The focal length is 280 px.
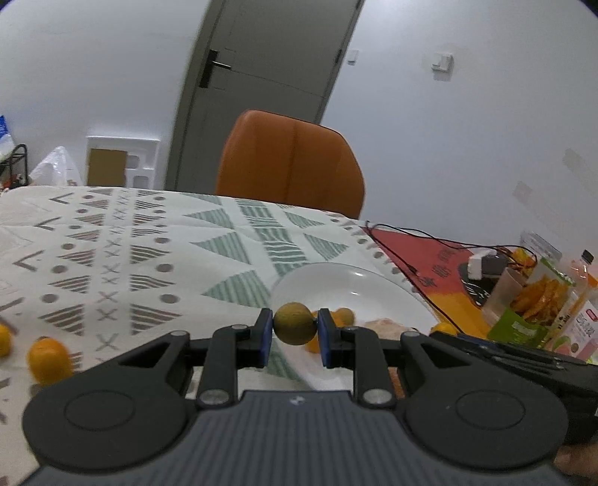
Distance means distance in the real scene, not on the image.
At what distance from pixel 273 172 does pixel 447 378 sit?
0.733 meters

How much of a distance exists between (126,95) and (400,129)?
1.430 meters

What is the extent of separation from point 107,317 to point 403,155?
116.9 centimetres

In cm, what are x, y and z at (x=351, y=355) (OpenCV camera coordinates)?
(2.0, 3.9, 9.7)

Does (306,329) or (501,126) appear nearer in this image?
(306,329)

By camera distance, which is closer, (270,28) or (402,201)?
(402,201)

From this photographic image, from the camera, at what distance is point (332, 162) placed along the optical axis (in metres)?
0.818

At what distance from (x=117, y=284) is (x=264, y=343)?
8.24 inches

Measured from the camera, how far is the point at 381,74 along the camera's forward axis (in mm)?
1163

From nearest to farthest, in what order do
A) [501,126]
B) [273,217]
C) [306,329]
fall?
[306,329] < [273,217] < [501,126]

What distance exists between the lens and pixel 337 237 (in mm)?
483

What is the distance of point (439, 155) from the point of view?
90.3cm

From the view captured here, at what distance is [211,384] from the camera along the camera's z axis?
0.064m

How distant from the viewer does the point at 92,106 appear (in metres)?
1.081

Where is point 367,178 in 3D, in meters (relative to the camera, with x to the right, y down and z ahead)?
(0.343, -0.344, 1.284)

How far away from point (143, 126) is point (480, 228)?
167.3 cm

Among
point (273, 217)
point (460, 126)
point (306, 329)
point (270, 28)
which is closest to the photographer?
point (306, 329)

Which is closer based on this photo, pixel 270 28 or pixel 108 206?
pixel 108 206

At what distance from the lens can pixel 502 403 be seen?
1.82 inches

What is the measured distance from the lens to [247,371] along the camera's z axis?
0.691ft

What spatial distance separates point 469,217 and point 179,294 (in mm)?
892

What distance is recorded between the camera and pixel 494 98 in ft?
2.143

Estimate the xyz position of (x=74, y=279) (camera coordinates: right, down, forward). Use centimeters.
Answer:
(-22.2, 2.9, 21.2)
